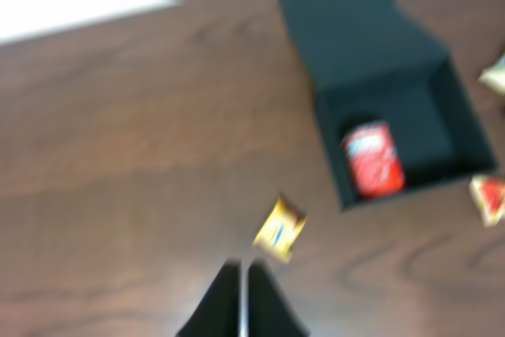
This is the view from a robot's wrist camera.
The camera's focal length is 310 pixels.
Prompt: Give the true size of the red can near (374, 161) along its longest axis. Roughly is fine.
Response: Looks like 101 millimeters.

